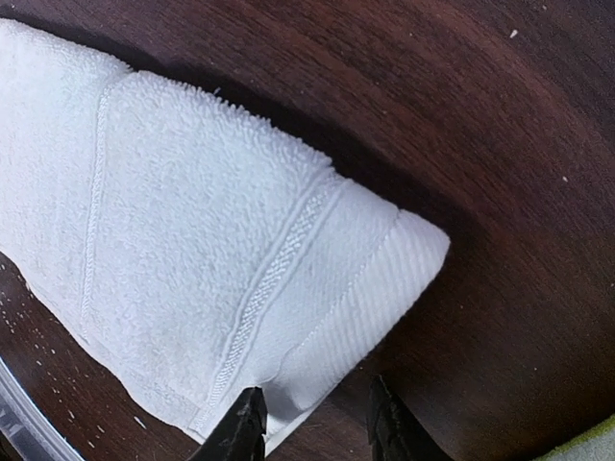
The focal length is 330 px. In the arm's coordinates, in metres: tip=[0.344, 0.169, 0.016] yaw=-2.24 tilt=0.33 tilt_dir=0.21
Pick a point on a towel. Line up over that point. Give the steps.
Towel: at (199, 247)
Spot straight below the gripper: (317, 402)
Offset right in the image ≈ -0.032 m
Offset up in the image ≈ 0.050 m
Image right, in the arm's axes = (cos(yaw), sin(yaw)) = (cos(-2.24), sin(-2.24)) = (-0.620, -0.784)
Image up, in the arm's axes = (-sin(yaw), cos(yaw)) = (0.784, -0.620)
Move = offset right · image right + offset up · image up = -0.032 · (-0.620, -0.784) + 0.050 · (0.784, -0.620) = (0.059, -0.006) m
Target = tip + move = (0.344, 0.169) + (0.059, -0.006) = (0.403, 0.163) m
Distance to move = √(0.059² + (-0.006)²) = 0.059 m
Lined up to begin with (within 0.02 m)? 0.059 ≥ 0.02, so no
